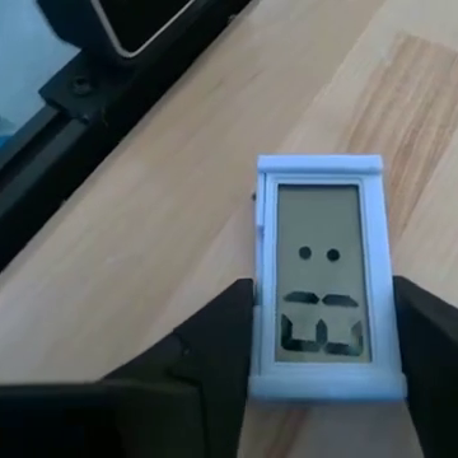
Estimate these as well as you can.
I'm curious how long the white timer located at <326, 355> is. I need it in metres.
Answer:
around 0.061 metres
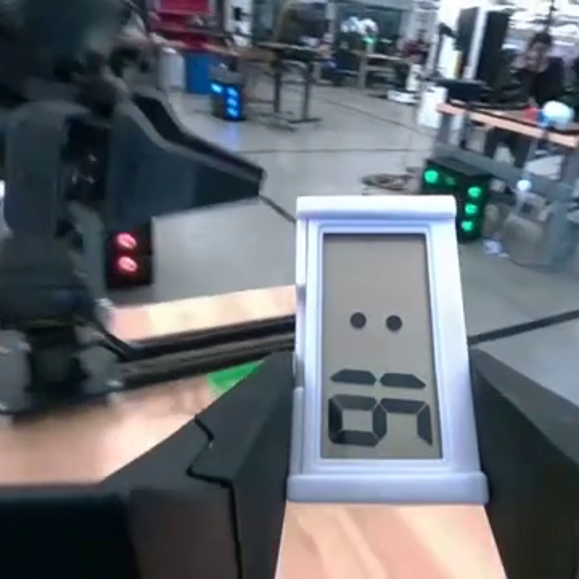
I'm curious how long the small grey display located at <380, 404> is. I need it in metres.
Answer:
around 0.046 metres
